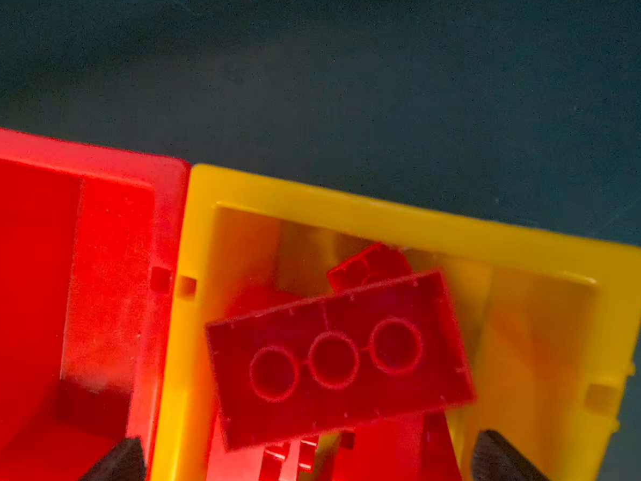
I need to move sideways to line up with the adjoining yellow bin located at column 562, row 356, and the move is 7.2 cm right.
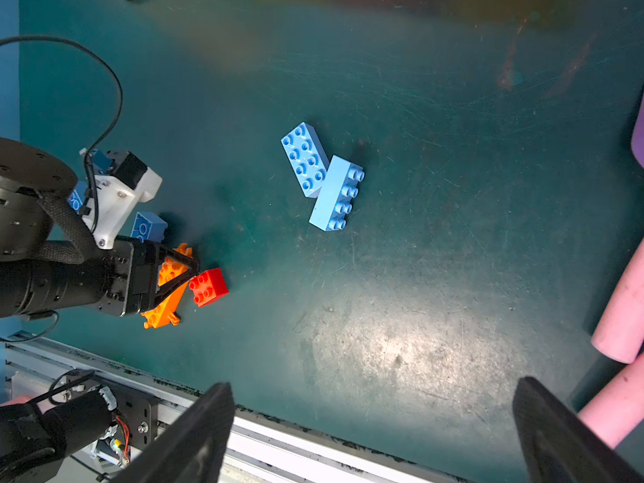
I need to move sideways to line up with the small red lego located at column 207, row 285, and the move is 17.9 cm left.
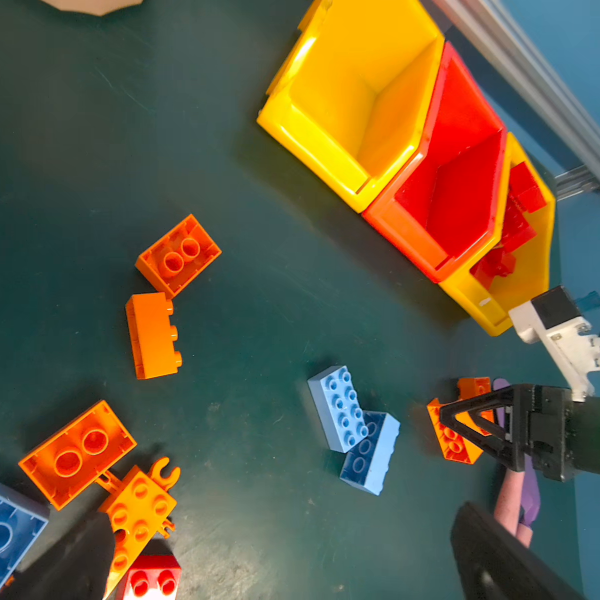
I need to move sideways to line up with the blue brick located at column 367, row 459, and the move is 8.1 cm right.
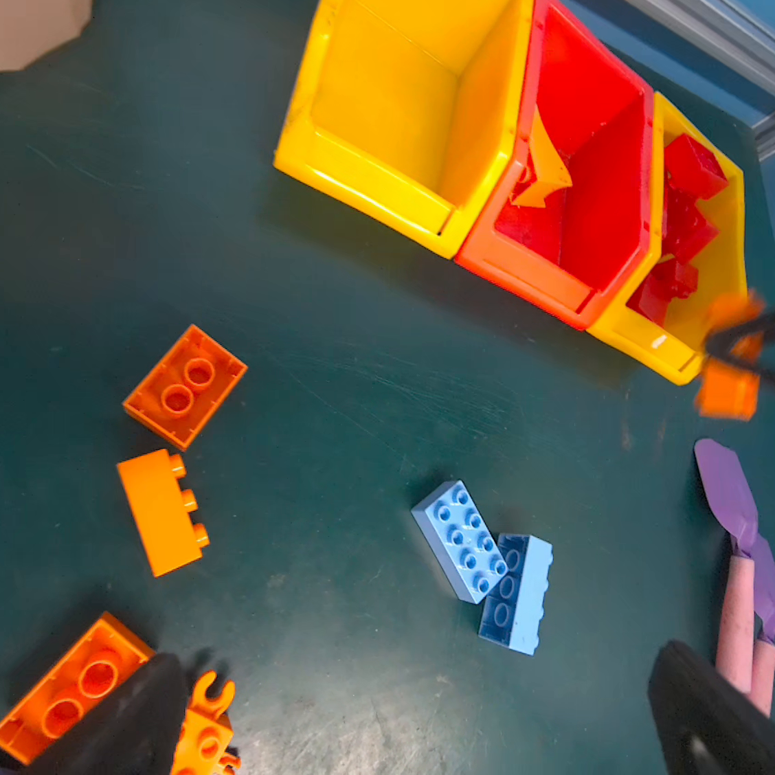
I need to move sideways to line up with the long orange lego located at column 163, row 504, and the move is 10.6 cm left.
